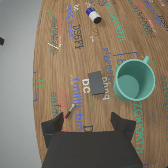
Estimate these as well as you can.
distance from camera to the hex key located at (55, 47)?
The hex key located at (55, 47) sits about 0.337 m away.
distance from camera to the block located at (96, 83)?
The block located at (96, 83) sits about 0.266 m away.
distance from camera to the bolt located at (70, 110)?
The bolt located at (70, 110) sits about 0.278 m away.
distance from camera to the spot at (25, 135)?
The spot at (25, 135) sits about 1.133 m away.
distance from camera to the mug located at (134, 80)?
The mug located at (134, 80) sits about 0.259 m away.
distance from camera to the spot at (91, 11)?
The spot at (91, 11) sits about 0.299 m away.
